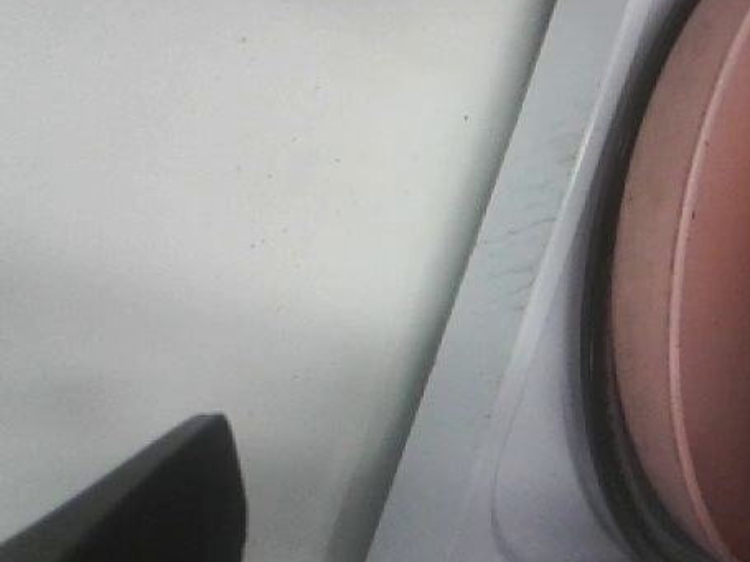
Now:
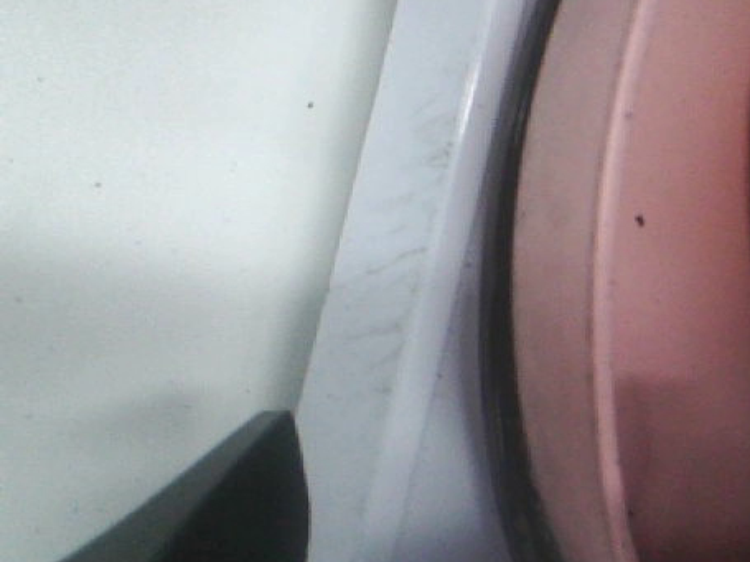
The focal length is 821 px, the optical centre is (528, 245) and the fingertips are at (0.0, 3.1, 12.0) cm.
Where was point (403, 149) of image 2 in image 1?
[540, 152]
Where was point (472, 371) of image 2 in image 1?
[572, 297]
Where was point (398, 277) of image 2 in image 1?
[532, 236]
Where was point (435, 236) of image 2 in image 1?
[562, 211]
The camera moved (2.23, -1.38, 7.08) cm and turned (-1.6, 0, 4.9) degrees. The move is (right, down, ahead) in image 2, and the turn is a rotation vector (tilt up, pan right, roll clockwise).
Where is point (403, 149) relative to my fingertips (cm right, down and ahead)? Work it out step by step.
In image 1: (540, 152)
Lens distortion: small
Corrected for the turn = (540, 152) rotated by (1.6, 0, -4.9) degrees = (531, 128)
Disparity in x = 531 − 403 = 128 px
Pixels from centre = 531 − 528 = 3 px
Depth = (focal length × move right − pixels from centre × move ahead) ÷ disparity = (821 × 2.23 − 3 × 7.08) ÷ 128 = (1830.83 − 21.24) ÷ 128 = 1809.59 ÷ 128 = 14.1 cm
Right of the camera = (x − centre x) × depth ÷ focal length = (403 − 528) × 14.1 ÷ 821 = -2.1 cm
Down from the camera = (y − centre y) × depth ÷ focal length = (149 − 245) × 14.1 ÷ 821 = -1.6 cm
From the fingertips = (right, down, depth) − fingertips = (-2.1, -1.6, 14.1) − (0.0, 3.1, 12.0) = (-2.1, -4.7, 2.1) cm
Is that point where the fingertips would close? no
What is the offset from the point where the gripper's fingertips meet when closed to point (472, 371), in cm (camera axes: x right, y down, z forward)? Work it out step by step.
In image 1: (572, 297)
Lens distortion: small
Corrected for the turn = (572, 297) rotated by (1.6, 0, -4.9) degrees = (575, 270)
Disparity in x = 575 − 472 = 103 px
Pixels from centre = 575 − 528 = 47 px
Depth = (focal length × move right − pixels from centre × move ahead) ÷ disparity = (821 × 2.23 − 47 × 7.08) ÷ 103 = (1830.83 − 332.76) ÷ 103 = 1498.07 ÷ 103 = 14.5 cm
Right of the camera = (x − centre x) × depth ÷ focal length = (472 − 528) × 14.5 ÷ 821 = -1.0 cm
Down from the camera = (y − centre y) × depth ÷ focal length = (371 − 245) × 14.5 ÷ 821 = 2.2 cm
From the fingertips = (right, down, depth) − fingertips = (-1.0, 2.2, 14.5) − (0.0, 3.1, 12.0) = (-1.0, -0.9, 2.5) cm
Is that point where the fingertips would close? no
